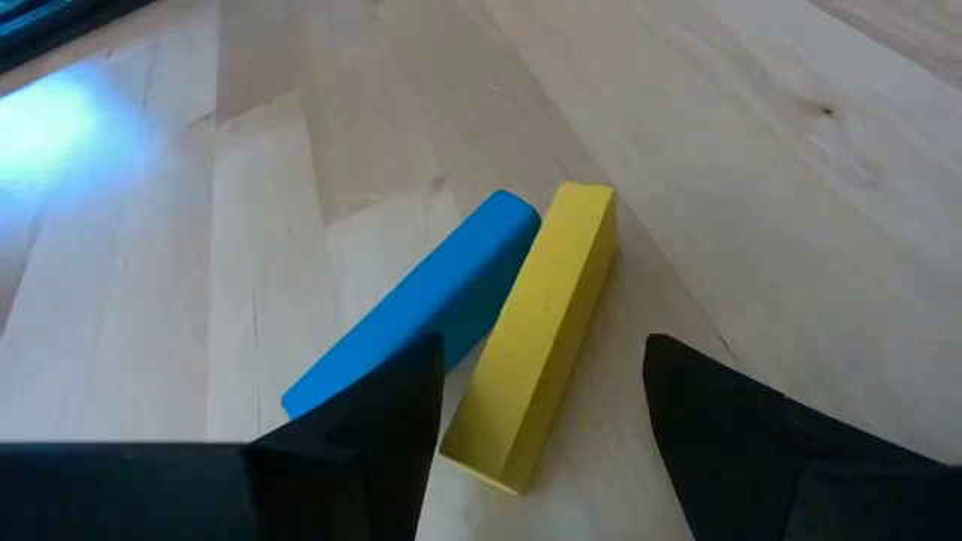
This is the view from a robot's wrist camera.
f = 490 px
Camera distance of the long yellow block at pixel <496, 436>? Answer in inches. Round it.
Around 4 in.
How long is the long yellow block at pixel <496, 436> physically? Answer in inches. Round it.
Around 3 in.
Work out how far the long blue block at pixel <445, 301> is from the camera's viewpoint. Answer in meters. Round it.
Around 0.11 m.
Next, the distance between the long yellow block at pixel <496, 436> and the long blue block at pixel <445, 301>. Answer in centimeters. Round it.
Around 3 cm.
